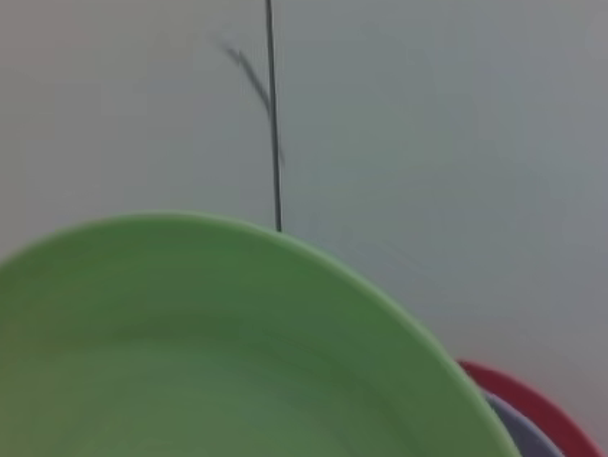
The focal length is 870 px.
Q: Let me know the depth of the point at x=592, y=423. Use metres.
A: Somewhere near 0.458m.
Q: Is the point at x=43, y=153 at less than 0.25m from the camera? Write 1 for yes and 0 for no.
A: 0
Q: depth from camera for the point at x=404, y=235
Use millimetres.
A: Approximately 499mm.
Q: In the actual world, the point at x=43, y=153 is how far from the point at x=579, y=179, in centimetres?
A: It comes to 34.2cm.
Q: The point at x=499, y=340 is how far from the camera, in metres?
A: Its depth is about 0.476m.
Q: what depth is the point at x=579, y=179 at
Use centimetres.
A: Estimated at 46.6cm.
